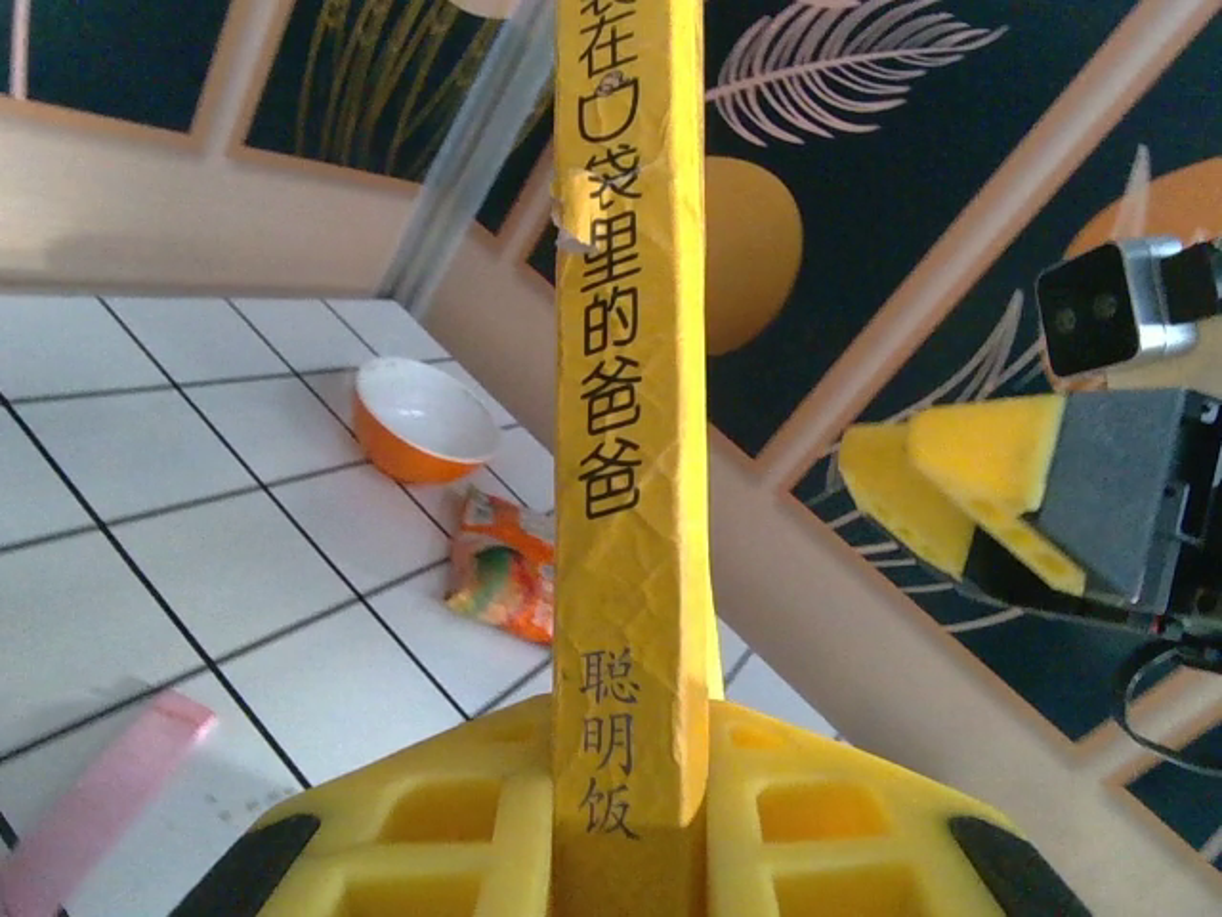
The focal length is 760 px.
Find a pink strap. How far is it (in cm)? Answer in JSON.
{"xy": [90, 816], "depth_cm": 29.4}
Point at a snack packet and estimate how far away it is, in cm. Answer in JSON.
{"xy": [503, 545], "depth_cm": 52.0}
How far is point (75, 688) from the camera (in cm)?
32.6
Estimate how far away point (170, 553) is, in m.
0.41
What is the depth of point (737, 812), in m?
0.07
